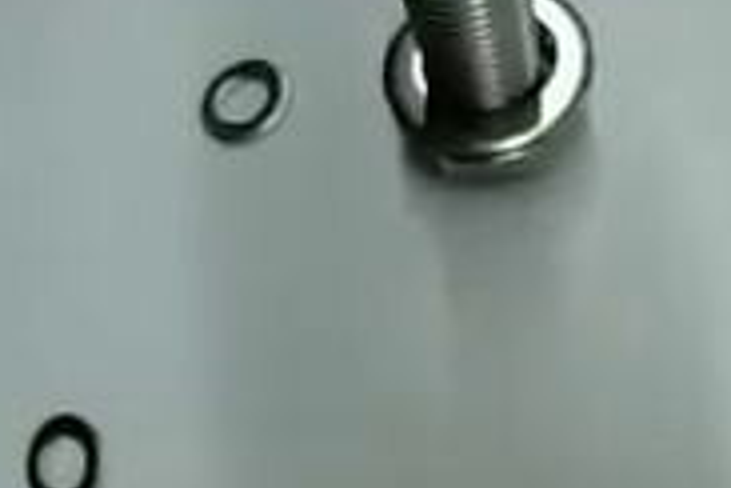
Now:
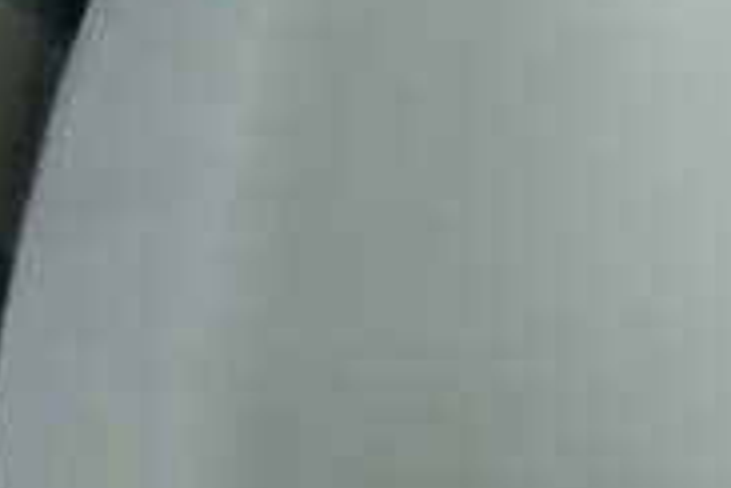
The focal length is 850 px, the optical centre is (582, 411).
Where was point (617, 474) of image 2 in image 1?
[52, 234]
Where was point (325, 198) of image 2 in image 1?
out of view
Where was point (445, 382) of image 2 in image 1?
out of view
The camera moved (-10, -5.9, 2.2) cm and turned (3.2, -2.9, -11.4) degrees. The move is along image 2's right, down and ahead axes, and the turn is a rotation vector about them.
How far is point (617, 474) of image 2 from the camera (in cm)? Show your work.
Same point in image 1: (52, 234)
Lens distortion: too large to triangulate
Estimated depth ≈ 13.6 cm
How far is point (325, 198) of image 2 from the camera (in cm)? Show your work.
Same point in image 1: out of view, so can't triangulate
Estimated depth ≈ 14.9 cm
